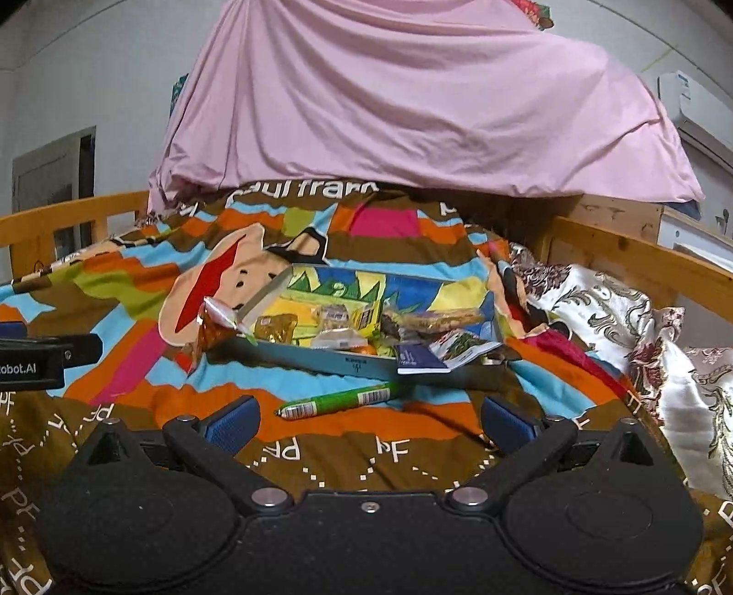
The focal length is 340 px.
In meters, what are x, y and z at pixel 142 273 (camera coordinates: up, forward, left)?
(0.070, 0.478, 0.381)

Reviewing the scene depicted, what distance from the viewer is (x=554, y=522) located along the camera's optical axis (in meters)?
0.044

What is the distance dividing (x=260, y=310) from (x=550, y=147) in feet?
2.359

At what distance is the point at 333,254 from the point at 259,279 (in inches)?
6.48

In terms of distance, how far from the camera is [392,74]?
73.5 cm

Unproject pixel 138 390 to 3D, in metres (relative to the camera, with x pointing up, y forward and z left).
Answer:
(-0.078, 0.292, 0.242)

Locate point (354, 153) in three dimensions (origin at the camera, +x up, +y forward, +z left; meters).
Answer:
(0.409, 0.796, 0.041)

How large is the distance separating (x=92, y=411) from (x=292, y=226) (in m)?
0.534

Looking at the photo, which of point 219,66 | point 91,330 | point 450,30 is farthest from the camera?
point 219,66

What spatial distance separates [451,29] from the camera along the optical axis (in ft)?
2.139

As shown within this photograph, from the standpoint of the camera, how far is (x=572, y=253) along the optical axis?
653 millimetres

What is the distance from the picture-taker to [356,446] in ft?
0.873

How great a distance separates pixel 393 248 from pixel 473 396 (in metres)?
0.400

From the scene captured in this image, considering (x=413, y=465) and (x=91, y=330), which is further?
(x=91, y=330)

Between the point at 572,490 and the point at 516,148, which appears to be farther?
the point at 516,148

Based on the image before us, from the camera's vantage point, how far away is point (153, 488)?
1.96 inches

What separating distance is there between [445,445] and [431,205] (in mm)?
638

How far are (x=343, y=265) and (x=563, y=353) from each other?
0.427 metres

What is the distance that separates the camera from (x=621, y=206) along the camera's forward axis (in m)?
0.501

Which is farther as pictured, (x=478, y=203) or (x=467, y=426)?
(x=478, y=203)

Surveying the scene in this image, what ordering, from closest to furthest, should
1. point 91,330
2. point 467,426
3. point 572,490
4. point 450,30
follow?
1. point 572,490
2. point 467,426
3. point 91,330
4. point 450,30

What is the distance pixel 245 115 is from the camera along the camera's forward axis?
0.891m

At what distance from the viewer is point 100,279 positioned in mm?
409
